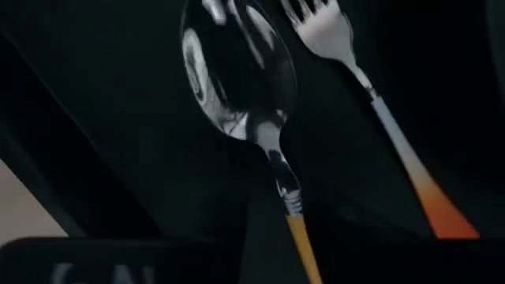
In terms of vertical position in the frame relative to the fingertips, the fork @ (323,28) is further up.
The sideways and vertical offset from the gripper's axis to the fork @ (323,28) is 2.0 centimeters to the right and 6.5 centimeters up.
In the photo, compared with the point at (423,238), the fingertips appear higher.
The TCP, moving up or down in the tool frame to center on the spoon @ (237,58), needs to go 5.2 centimeters up.
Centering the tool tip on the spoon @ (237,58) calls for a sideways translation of 1.7 centimeters to the left.
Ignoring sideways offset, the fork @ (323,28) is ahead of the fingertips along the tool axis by 2.6 centimeters.
